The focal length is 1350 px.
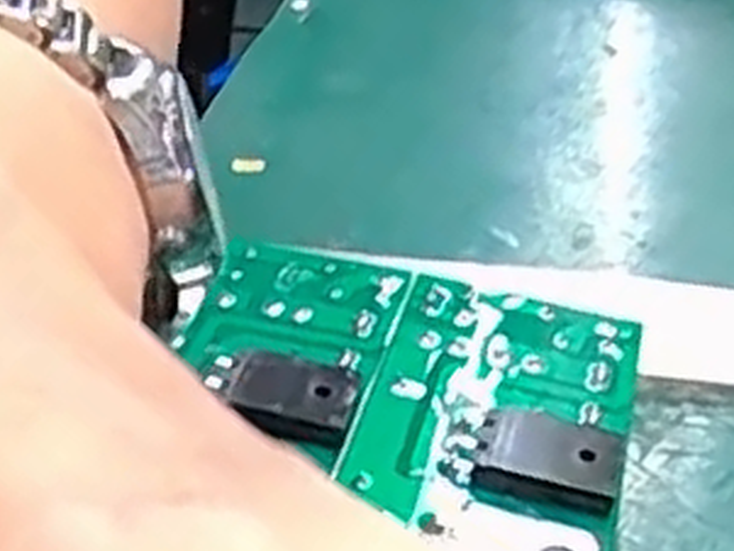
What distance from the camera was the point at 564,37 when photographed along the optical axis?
432 mm

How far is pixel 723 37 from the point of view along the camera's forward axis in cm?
42.8

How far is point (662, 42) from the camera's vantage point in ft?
1.44

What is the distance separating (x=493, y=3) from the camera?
459 mm

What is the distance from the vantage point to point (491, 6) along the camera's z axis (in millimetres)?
459
